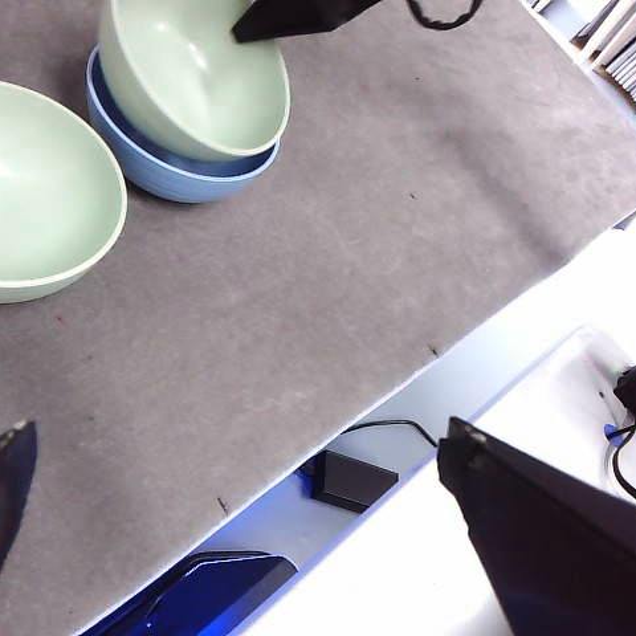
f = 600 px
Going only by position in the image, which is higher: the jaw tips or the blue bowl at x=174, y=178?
the blue bowl at x=174, y=178
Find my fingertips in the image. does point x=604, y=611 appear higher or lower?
lower
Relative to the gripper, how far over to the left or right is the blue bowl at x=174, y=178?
left: 1.7 inches
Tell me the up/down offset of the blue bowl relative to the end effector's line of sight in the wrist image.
up: 0.8 inches
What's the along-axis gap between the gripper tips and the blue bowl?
11.1 inches
